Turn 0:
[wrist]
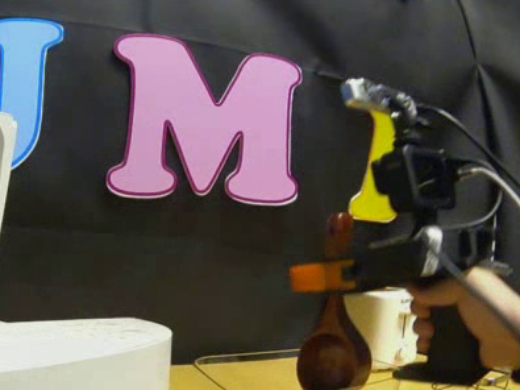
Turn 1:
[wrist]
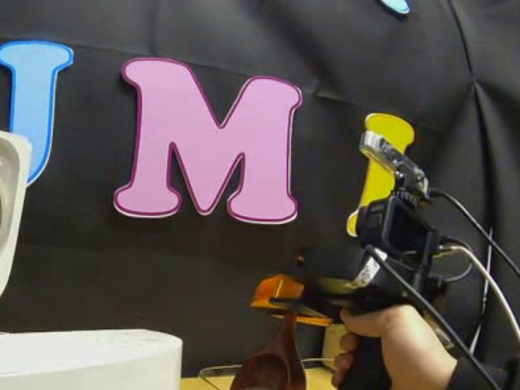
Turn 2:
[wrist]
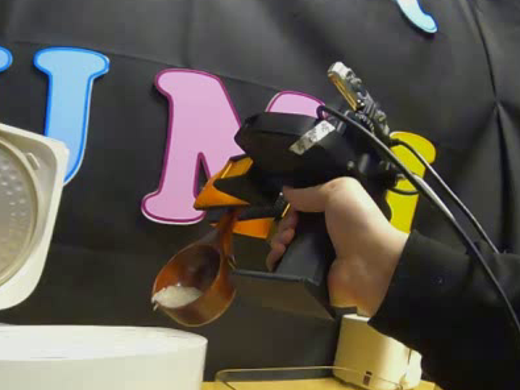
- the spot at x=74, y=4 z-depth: 647 millimetres
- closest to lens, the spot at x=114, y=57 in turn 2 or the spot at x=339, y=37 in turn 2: the spot at x=114, y=57 in turn 2
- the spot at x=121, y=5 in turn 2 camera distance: 687 millimetres
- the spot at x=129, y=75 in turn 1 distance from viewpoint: 655 millimetres
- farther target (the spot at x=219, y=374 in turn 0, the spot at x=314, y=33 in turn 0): the spot at x=314, y=33 in turn 0
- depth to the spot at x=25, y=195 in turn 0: 556 millimetres
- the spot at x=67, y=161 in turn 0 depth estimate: 586 millimetres
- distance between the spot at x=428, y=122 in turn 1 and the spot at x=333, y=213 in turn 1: 337 millimetres
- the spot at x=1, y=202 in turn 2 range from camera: 403 millimetres
